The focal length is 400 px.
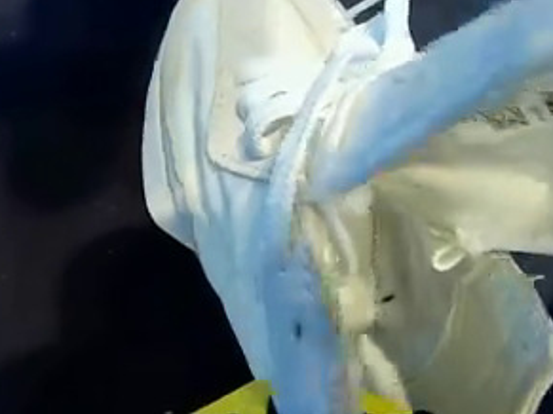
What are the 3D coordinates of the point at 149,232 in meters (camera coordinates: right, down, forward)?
(-0.057, 0.011, 0.173)

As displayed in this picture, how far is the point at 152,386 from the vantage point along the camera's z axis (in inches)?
6.22

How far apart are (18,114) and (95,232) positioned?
78mm

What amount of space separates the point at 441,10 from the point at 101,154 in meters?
0.238

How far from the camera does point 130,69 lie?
189 millimetres

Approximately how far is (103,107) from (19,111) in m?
0.048

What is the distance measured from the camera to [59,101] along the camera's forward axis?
0.178m

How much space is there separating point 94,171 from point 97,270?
0.046 metres

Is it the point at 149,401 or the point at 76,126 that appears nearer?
the point at 149,401

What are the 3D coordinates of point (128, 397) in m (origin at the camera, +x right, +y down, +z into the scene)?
(-0.067, 0.083, 0.154)

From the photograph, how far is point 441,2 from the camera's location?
0.806ft

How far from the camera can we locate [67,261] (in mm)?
163

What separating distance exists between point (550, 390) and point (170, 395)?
8.95 inches

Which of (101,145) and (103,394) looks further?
(101,145)

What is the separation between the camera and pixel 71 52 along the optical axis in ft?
0.606

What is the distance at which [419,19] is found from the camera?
0.773ft

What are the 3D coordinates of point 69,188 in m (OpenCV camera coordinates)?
(-0.097, -0.009, 0.170)

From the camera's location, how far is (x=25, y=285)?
6.15 inches

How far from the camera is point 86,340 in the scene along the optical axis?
6.17 inches

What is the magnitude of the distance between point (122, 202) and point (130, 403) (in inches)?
3.56
